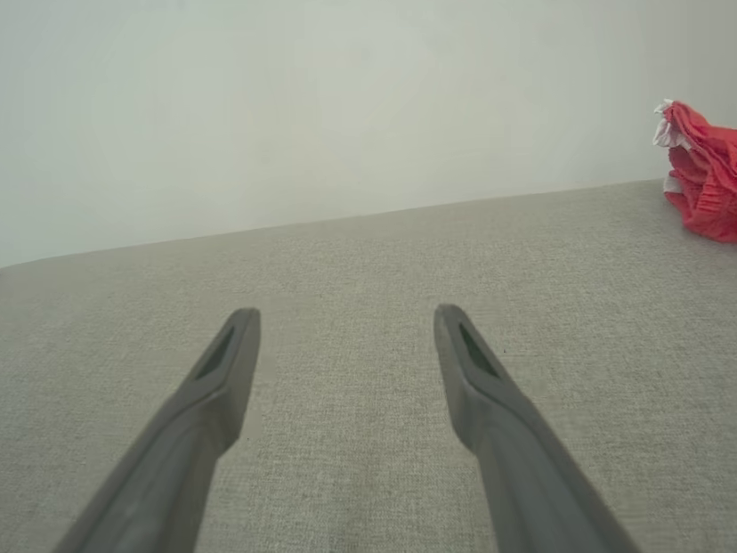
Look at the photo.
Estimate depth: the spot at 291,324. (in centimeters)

29.0 centimeters

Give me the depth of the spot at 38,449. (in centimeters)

23.5 centimeters

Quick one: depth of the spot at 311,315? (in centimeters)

29.6 centimeters

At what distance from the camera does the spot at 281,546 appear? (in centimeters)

16.7 centimeters

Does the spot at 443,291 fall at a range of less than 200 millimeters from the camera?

no

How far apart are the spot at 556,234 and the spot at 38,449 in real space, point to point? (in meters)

0.373 meters

